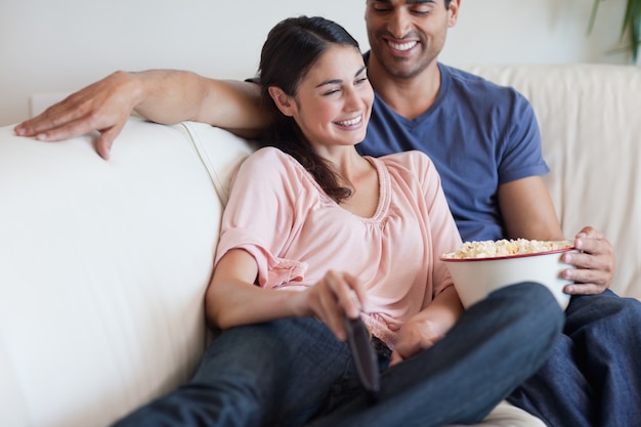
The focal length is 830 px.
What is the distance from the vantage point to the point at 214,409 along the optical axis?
1056 mm

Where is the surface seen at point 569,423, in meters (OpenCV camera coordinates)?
(0.41, 0.34, 1.36)

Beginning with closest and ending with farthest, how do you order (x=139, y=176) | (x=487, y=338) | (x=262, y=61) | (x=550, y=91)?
(x=487, y=338) < (x=139, y=176) < (x=262, y=61) < (x=550, y=91)

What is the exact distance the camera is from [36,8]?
2393 mm

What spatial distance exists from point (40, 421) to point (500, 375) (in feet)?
2.01

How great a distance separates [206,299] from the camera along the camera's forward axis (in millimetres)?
1448

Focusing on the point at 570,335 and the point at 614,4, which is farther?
the point at 614,4

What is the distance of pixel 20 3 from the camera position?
2393mm

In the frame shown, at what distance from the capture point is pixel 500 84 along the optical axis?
6.86ft

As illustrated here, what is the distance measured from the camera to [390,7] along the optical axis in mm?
1864

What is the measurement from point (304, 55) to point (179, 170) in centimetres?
33

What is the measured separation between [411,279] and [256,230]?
31 centimetres

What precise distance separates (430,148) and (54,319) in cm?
100

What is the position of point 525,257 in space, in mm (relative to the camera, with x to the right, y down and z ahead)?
(341, 73, 1384)

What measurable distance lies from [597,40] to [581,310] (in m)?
1.08

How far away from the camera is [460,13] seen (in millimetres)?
2322

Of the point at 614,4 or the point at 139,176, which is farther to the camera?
the point at 614,4

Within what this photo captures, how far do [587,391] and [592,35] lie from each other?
1254 mm

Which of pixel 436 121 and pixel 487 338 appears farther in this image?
pixel 436 121

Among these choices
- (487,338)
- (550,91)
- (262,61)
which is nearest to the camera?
(487,338)

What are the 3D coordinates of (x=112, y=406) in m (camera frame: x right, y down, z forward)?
(-0.30, 0.28, 1.21)

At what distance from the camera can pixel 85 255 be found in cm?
125

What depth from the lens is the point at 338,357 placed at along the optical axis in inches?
53.2
